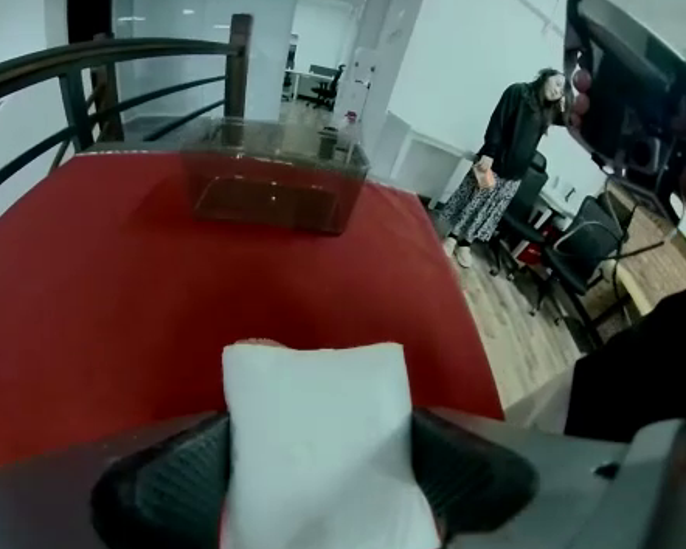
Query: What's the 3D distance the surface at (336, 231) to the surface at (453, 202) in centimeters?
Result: About 173.3cm
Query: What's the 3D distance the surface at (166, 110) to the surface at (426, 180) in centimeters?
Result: About 443.6cm
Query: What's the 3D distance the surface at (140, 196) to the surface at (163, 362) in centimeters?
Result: About 29.6cm
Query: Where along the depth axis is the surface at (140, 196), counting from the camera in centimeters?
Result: About 28.8cm
